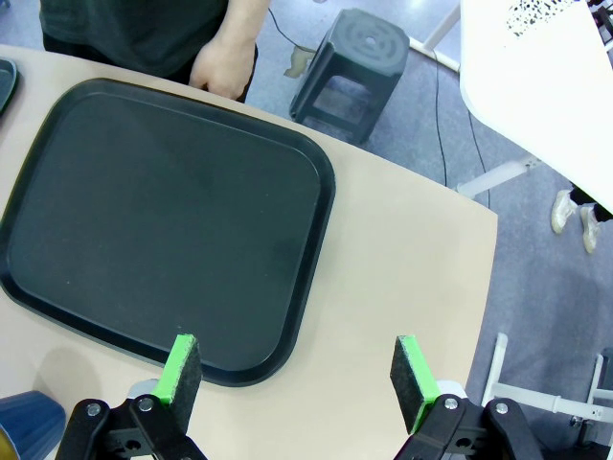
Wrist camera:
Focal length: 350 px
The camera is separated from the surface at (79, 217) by 306 mm.
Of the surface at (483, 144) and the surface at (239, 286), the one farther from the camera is the surface at (483, 144).
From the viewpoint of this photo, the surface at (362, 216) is 378 mm away.
